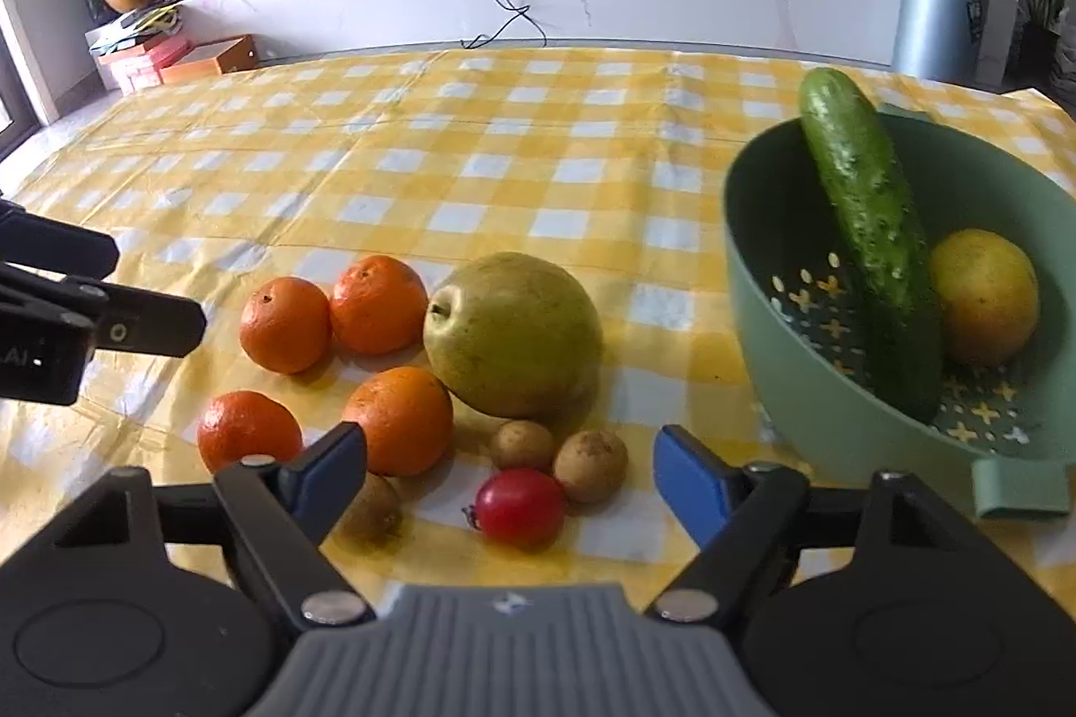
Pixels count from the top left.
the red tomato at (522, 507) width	0.032m.
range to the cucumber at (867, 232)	0.204m.
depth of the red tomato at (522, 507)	0.190m.
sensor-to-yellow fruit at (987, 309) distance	0.191m.
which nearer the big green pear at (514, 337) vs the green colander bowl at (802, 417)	The green colander bowl.
